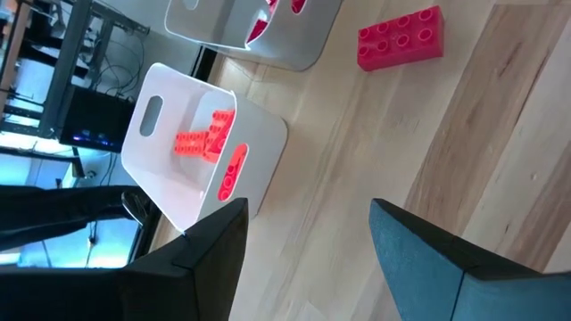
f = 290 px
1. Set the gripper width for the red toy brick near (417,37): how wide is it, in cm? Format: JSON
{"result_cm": 3.5}
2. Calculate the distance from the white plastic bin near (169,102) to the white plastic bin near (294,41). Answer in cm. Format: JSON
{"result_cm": 20.7}
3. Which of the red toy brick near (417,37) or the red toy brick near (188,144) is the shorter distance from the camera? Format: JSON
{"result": "red toy brick near (417,37)"}
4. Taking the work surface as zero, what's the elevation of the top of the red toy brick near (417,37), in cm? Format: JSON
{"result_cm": 2.3}
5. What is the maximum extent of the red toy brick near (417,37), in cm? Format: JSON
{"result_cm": 6.3}
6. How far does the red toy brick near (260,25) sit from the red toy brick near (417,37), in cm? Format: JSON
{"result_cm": 17.2}
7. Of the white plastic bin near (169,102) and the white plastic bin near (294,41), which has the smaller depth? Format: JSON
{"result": "white plastic bin near (294,41)"}
